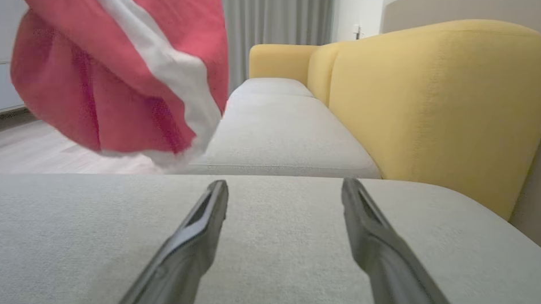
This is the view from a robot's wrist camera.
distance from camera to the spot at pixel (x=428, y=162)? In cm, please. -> 62.0 centimetres.
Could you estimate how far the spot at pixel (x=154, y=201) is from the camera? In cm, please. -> 40.0 centimetres.
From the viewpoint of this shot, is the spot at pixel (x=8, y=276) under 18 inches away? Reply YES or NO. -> YES.
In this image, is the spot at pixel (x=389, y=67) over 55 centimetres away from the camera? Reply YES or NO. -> YES.
